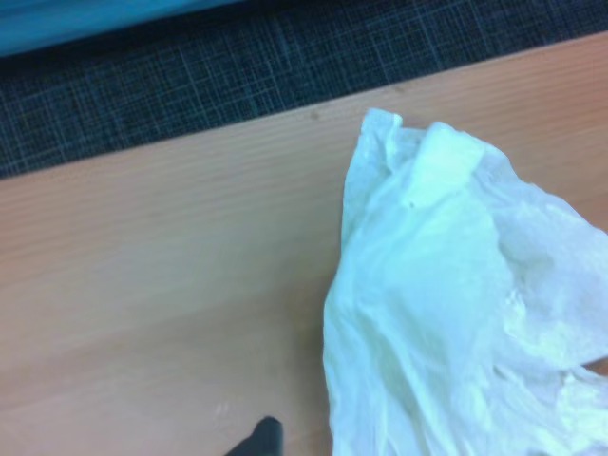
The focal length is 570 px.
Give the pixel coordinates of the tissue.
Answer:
(456, 304)

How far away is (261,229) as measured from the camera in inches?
8.94

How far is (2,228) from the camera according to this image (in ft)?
0.703
